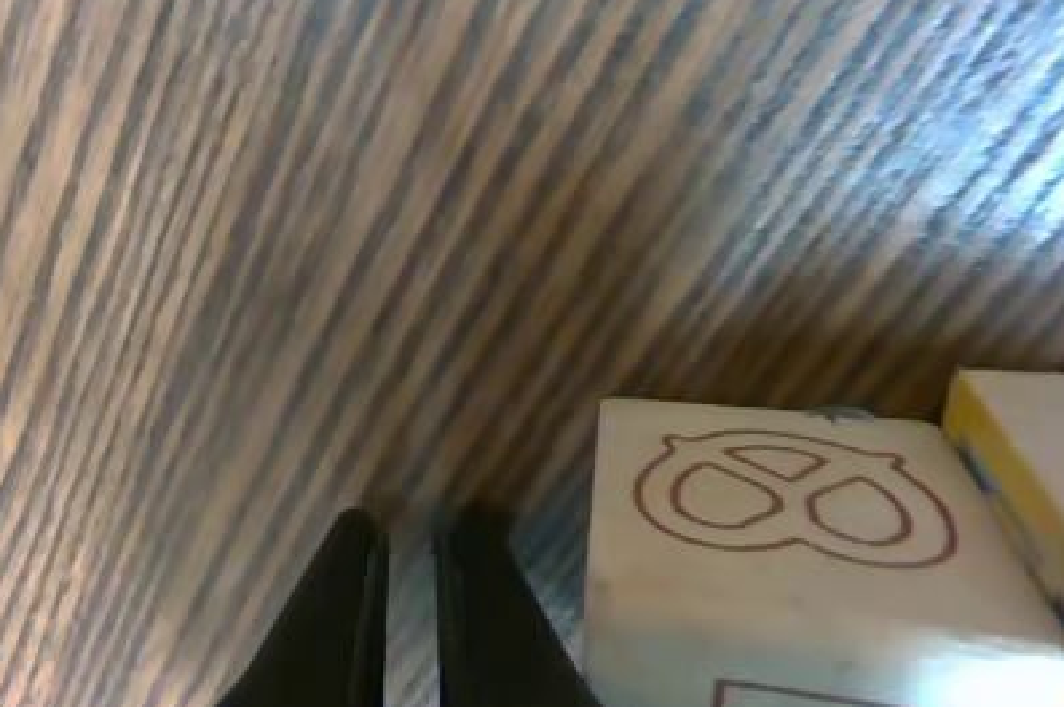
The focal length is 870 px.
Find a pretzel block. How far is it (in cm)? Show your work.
Pixel: (816, 595)
Opposite edges: (588, 563), (1019, 563)
Apparent span = 1019 - 588 = 431 px
Physical span ≈ 3.0 cm
Distance = focal length · physical span / apparent span = 870 · 3.0 / 431 = 6.1 cm
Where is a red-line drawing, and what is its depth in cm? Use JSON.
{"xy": [762, 469], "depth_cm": 7.1}
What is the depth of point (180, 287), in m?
0.094
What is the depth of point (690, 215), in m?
0.078
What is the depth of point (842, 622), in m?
0.057
